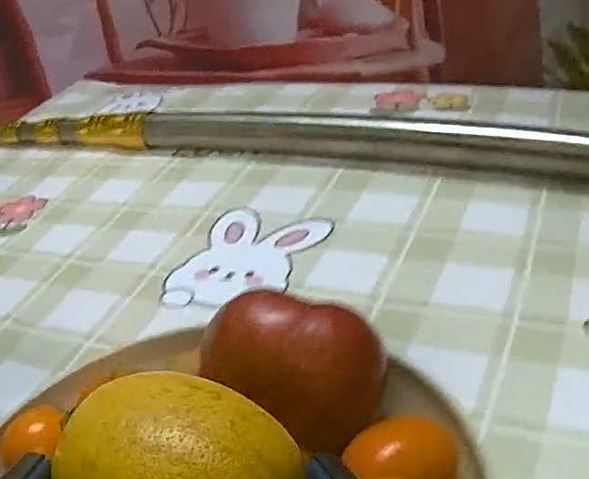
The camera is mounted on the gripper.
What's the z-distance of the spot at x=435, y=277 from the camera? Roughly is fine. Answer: 13 inches
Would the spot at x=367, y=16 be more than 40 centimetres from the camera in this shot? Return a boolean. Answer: true
